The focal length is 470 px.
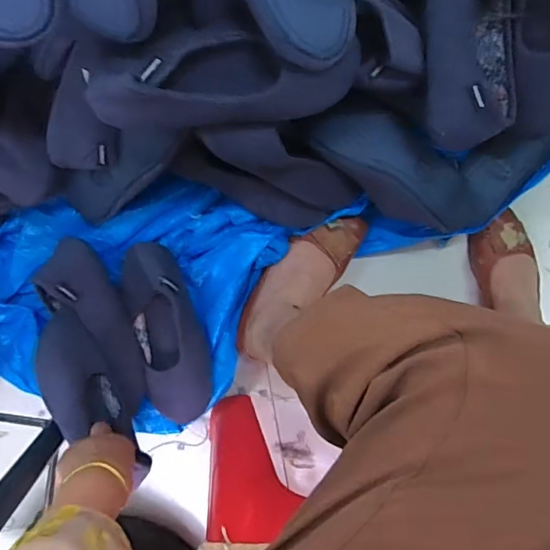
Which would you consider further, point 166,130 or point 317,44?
point 166,130

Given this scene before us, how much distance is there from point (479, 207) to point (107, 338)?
0.52 metres

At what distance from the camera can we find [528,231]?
689 mm

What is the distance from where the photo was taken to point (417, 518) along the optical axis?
269 millimetres

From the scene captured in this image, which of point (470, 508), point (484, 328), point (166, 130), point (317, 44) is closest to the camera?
point (470, 508)

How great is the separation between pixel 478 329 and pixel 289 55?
0.964 ft

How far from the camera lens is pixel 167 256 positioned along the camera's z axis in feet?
2.10

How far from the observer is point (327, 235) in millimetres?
645

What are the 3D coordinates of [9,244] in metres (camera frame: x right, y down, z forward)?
(-0.366, -0.043, 0.659)

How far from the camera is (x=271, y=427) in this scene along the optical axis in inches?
29.74

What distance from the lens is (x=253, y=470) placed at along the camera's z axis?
1.937 feet

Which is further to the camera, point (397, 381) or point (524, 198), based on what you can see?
point (524, 198)

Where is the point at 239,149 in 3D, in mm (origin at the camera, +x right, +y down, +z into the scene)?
(-37, -133, 490)

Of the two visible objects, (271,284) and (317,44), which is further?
(271,284)

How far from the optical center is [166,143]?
509 mm

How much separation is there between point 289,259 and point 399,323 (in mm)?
298

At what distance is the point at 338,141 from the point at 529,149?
246mm

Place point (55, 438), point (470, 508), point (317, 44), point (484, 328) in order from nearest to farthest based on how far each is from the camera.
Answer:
point (470, 508)
point (484, 328)
point (317, 44)
point (55, 438)

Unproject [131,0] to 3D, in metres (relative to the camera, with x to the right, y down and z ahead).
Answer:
(-0.114, -0.218, 0.365)

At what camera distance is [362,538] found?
0.28m

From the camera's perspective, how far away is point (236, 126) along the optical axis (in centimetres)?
47.5

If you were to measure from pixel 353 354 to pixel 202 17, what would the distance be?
0.36m

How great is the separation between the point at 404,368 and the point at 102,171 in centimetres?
41.3
